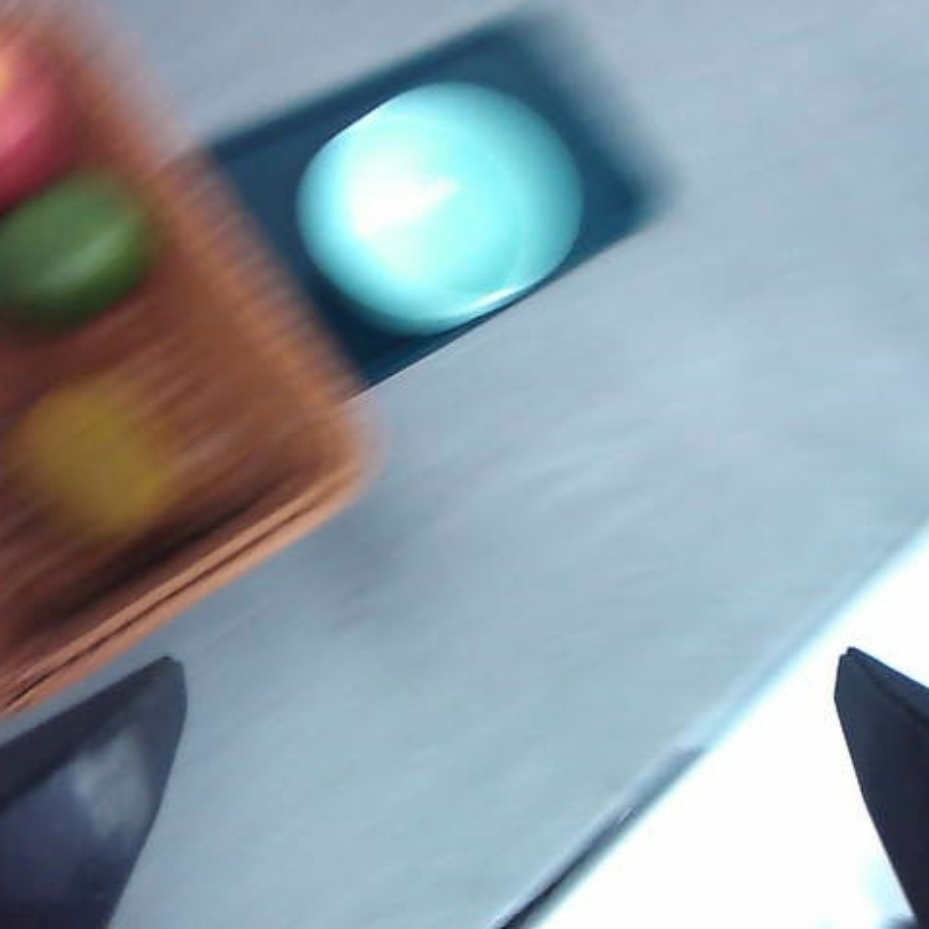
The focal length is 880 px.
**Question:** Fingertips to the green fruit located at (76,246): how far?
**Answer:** 35.6 cm.

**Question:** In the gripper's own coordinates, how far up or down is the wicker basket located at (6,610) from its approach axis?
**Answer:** Move the gripper 12.2 cm down.

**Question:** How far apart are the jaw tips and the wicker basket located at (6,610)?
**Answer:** 34.2 cm in a straight line.

